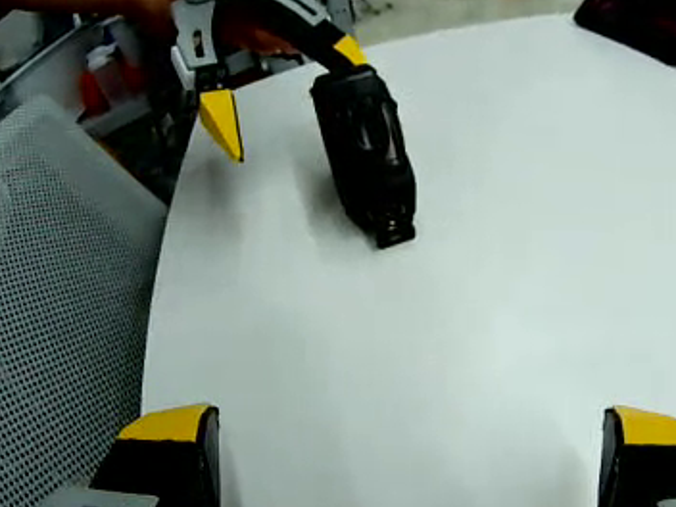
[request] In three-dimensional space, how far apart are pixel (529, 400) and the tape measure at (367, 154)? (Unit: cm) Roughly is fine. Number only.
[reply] 15
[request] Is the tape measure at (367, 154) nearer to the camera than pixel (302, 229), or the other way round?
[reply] tape measure at (367, 154)
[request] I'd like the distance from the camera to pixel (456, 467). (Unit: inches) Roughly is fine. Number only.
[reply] 6
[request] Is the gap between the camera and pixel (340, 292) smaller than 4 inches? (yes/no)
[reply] No
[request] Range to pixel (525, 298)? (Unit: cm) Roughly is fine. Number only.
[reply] 19
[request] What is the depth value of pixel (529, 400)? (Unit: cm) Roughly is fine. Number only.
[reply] 15
